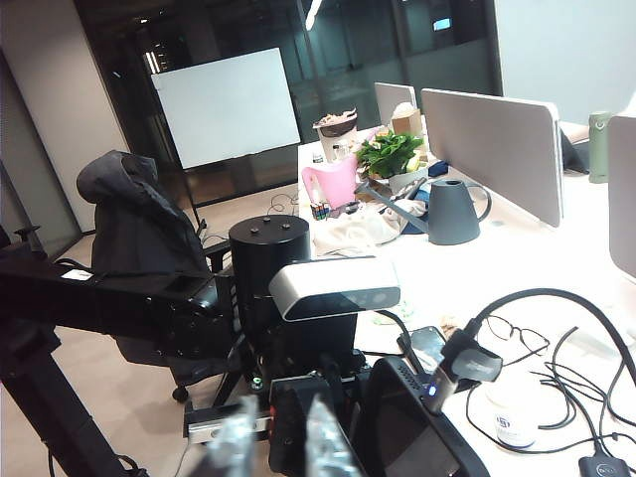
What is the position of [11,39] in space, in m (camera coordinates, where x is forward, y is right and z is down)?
(4.834, -3.356, -2.126)

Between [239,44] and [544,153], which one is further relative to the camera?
[239,44]

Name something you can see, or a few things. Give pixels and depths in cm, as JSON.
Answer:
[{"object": "jacket-draped chair", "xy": [134, 213], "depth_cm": 159.4}, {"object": "grey watering can", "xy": [452, 211], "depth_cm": 128.9}, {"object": "whiteboard", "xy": [227, 108], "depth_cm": 432.1}]

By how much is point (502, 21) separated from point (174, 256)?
3727 millimetres

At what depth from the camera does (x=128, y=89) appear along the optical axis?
5.265 metres

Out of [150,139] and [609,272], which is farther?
[150,139]

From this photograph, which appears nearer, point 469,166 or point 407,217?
point 407,217

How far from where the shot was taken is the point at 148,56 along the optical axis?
5.128 metres

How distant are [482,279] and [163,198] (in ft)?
3.537

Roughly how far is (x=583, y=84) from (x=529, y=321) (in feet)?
12.223

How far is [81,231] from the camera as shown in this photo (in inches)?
217.75

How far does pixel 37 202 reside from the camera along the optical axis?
4899mm

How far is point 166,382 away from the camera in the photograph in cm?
232.9

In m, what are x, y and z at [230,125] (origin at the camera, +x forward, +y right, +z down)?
(4.371, -0.905, -1.075)

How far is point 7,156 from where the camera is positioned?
15.102 feet

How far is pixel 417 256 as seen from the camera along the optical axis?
4.189 feet

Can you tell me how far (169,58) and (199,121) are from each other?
55.10 inches

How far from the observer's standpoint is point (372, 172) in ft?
5.534
